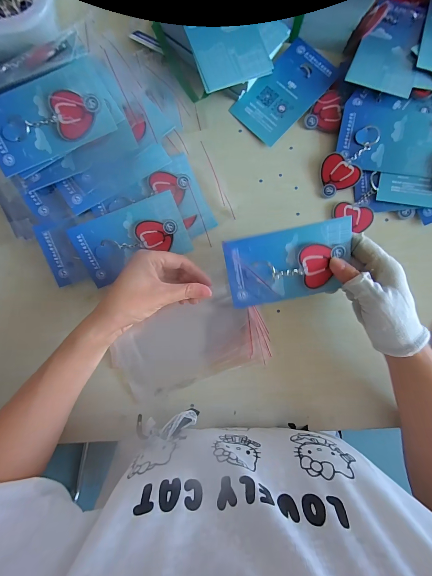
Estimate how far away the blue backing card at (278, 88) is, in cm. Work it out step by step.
Edge pixels: (321, 54), (248, 130)
Physical size ≈ 14.2 cm
Apparent size = √((321 − 248)² + (130 − 54)²) = 105 px
Focal length ≈ 260 px
Distance from the camera = focal length × physical size ÷ apparent size = 260 × 14.2 ÷ 105 = 35.2 cm
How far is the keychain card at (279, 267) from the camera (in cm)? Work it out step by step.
Edge pixels: (227, 278), (350, 252)
Physical size ≈ 13.5 cm
Apparent size = √((350 − 227)² + (278 − 252)²) = 126 px
Distance from the camera = focal length × physical size ÷ apparent size = 260 × 13.5 ÷ 126 = 27.9 cm
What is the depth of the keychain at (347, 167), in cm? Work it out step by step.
Edge pixels: (322, 183), (379, 136)
Physical size ≈ 9.8 cm
Apparent size = √((379 − 322)² + (183 − 136)²) = 74 px
Distance from the camera = focal length × physical size ÷ apparent size = 260 × 9.8 ÷ 74 = 34.4 cm
